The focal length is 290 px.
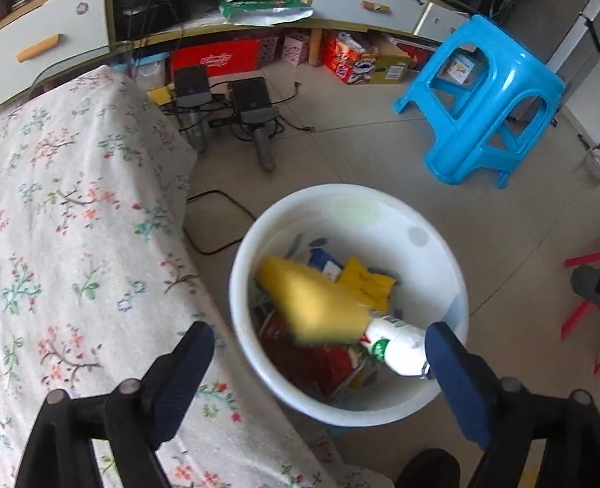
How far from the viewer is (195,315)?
16.4 centimetres

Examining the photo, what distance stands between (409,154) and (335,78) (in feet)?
1.307

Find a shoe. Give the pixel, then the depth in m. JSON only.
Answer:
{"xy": [428, 476], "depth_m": 0.355}

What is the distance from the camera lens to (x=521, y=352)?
552 mm

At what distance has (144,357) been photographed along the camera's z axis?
0.143m

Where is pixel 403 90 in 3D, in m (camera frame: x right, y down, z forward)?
(0.403, -0.613, 0.987)

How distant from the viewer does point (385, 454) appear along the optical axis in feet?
1.332

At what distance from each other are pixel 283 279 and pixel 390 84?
1.069 m

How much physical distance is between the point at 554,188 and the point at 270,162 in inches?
53.37

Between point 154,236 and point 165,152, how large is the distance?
243mm

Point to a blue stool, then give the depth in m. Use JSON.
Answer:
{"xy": [485, 93], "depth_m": 0.560}

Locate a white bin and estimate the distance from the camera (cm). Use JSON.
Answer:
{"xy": [376, 216], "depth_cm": 26.1}

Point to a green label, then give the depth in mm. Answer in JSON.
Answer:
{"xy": [380, 350], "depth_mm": 202}

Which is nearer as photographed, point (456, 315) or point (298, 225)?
point (456, 315)

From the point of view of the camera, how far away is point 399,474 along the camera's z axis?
15.29 inches

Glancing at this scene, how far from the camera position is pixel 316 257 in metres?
0.298

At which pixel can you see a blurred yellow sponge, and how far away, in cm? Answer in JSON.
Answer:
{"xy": [310, 306], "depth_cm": 20.5}

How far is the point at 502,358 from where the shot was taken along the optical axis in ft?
1.761

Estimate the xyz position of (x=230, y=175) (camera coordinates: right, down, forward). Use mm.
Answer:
(-155, -152, 620)

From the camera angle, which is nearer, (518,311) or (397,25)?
(518,311)

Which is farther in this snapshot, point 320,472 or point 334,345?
point 334,345

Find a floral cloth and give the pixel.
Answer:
[46, 235]

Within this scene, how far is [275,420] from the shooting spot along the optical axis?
0.147 metres
